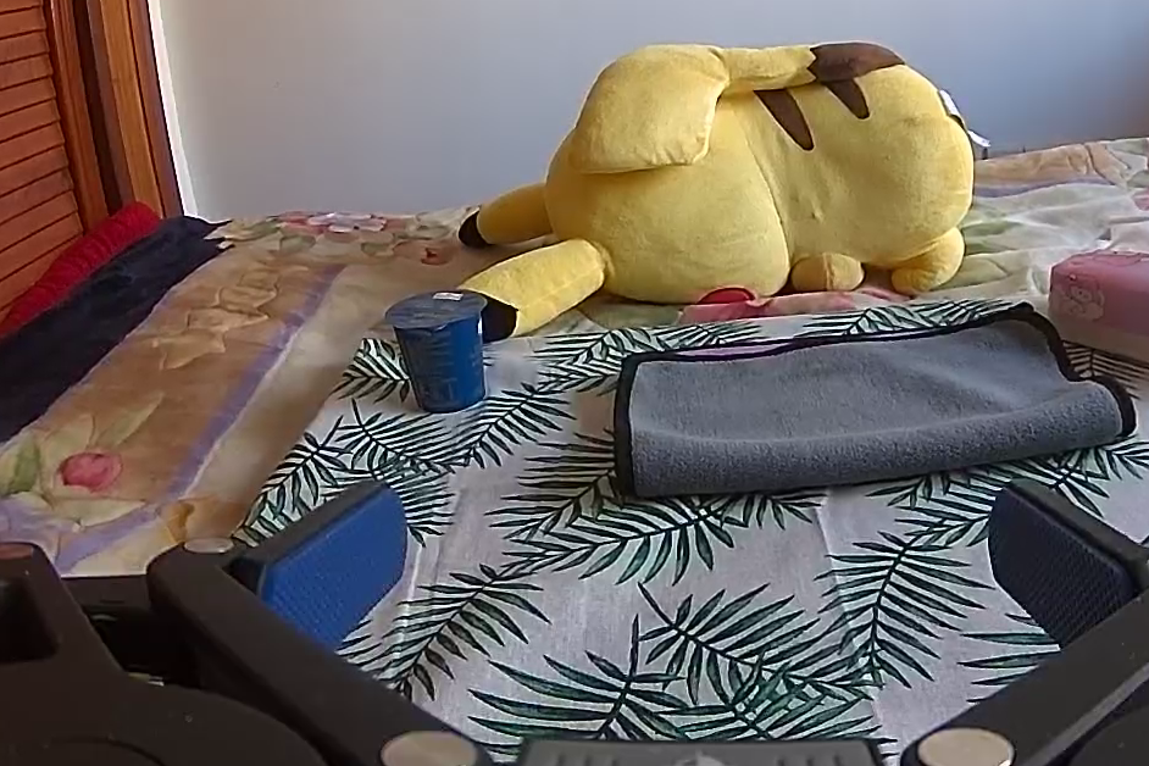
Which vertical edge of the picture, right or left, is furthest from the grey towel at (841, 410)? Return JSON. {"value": "left"}
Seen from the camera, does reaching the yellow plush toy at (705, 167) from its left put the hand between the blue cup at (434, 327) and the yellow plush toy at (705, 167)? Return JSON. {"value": "yes"}
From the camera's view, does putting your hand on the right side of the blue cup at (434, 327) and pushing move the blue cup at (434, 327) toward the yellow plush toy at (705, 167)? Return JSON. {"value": "no"}
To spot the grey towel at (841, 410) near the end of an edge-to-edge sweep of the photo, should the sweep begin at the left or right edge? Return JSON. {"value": "left"}
